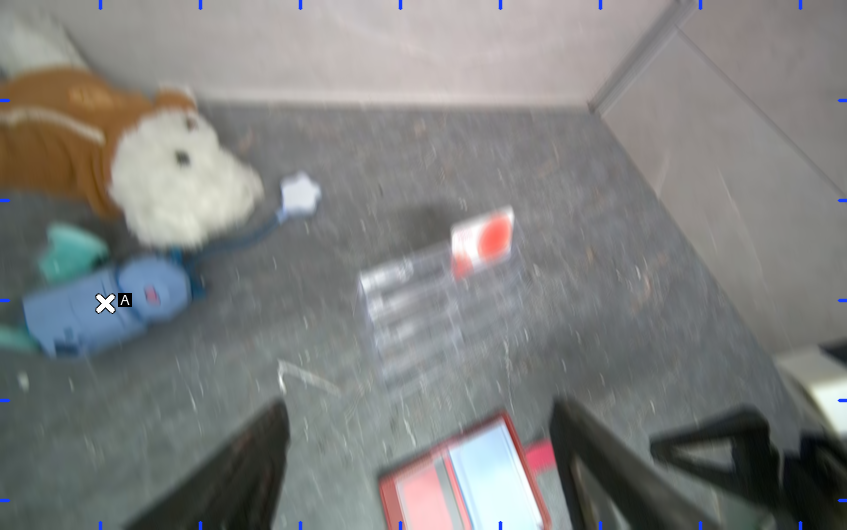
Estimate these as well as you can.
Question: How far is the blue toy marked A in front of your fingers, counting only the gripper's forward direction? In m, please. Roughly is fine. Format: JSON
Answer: {"estimate_m": 0.14}

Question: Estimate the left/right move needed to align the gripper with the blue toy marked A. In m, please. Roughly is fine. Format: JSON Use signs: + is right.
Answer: {"right_m": -0.26}

